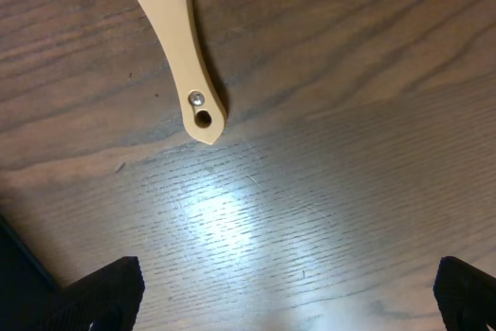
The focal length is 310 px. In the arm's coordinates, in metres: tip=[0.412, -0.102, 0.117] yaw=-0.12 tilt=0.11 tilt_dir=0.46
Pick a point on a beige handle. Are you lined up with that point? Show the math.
Beige handle: at (170, 14)
Where the gripper would land: (270, 153)
Error right in the picture ≈ -0.052 m
Error up in the picture ≈ 0.084 m
Picture right, in the arm's axes = (cos(yaw), sin(yaw)) = (cos(-0.12), sin(-0.12)) = (0.993, -0.120)
Picture up, in the arm's axes = (-sin(yaw), cos(yaw)) = (0.120, 0.993)
Move = error right × picture right + error up × picture up = -0.052 × (0.993, -0.120) + 0.084 × (0.120, 0.993) = (-0.042, 0.090) m
Target = tip + move = (0.412, -0.102) + (-0.042, 0.090) = (0.370, -0.012) m
Distance to move = √((-0.042)² + 0.090²) = 0.099 m
Lined up (within 0.02 m)? 0.099 ≥ 0.02, so no
